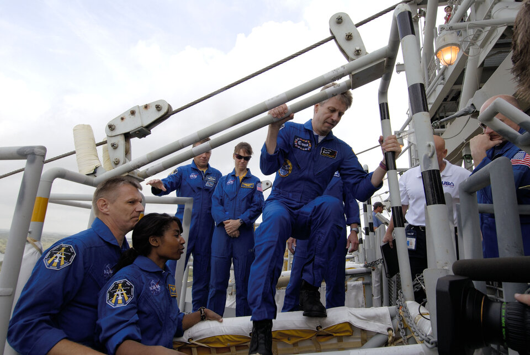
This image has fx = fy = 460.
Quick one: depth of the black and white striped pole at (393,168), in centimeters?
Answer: 277.0 cm
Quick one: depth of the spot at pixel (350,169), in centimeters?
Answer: 331.4 cm
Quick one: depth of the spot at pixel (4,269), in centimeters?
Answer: 199.2 cm
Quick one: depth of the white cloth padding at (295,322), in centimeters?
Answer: 265.0 cm
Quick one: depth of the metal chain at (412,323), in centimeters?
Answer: 214.8 cm
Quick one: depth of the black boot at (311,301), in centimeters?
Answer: 267.6 cm
